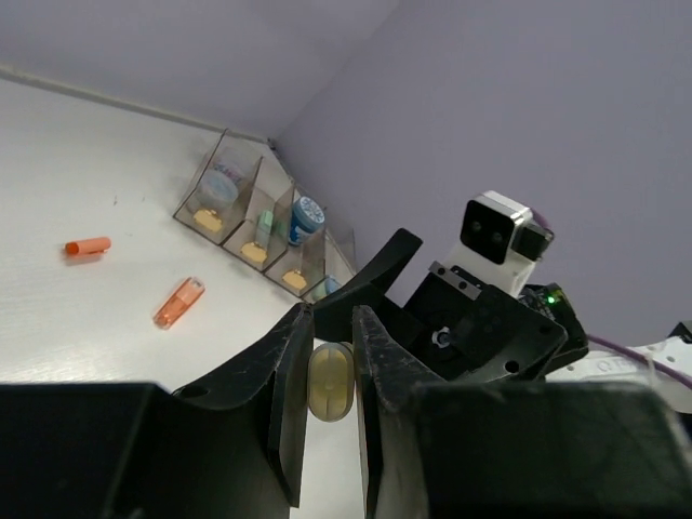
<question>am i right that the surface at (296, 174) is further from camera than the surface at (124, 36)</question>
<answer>yes</answer>
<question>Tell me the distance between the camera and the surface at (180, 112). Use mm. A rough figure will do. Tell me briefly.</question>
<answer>Maybe 773 millimetres.</answer>
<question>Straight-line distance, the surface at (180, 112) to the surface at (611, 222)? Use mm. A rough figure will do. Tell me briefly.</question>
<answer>Estimated: 781 millimetres.</answer>
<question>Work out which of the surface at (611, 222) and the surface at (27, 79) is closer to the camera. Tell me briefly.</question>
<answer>Pretty sure it's the surface at (27, 79).</answer>
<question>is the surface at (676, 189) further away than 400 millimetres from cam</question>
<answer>yes</answer>
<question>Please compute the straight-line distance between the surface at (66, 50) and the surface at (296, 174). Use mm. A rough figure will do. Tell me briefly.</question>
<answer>Around 522 millimetres, point to point.</answer>
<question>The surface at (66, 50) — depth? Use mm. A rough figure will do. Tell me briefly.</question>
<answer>Roughly 570 millimetres.</answer>
